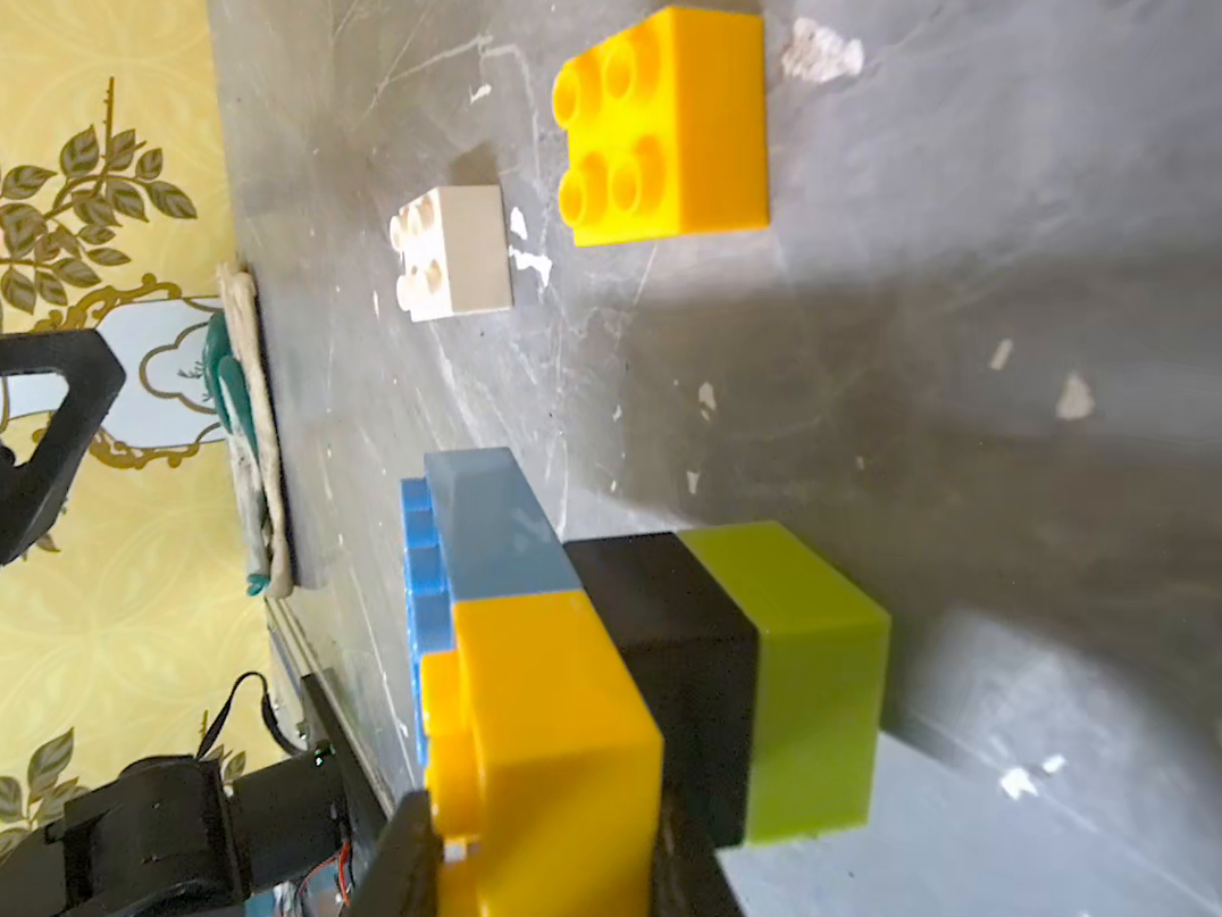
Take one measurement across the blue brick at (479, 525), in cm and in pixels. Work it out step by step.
Physical size ~ 1.8 cm
Endpoints: (439, 534), (543, 513)
Size in the image = sqrt((543 - 439)**2 + (534 - 513)**2) = 106 px
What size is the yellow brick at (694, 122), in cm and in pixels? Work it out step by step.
Physical size ~ 3.4 cm
Endpoints: (565, 130), (765, 119)
Size in the image = sqrt((765 - 565)**2 + (130 - 119)**2) = 200 px
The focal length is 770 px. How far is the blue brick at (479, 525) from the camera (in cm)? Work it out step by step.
Distance = focal length * physical size / size in the image = 770 * 1.8 / 106 = 13.1 cm
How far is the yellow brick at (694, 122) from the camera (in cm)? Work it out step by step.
Distance = focal length * physical size / size in the image = 770 * 3.4 / 200 = 13.1 cm
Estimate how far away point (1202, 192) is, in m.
0.079
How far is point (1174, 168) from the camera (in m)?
0.080
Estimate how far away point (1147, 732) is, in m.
0.089
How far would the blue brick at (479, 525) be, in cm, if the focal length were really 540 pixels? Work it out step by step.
Distance = focal length * physical size / size in the image = 540 * 1.8 / 106 = 9.2 cm
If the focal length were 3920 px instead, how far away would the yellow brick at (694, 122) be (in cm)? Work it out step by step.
Distance = focal length * physical size / size in the image = 3920 * 3.4 / 200 = 66.6 cm
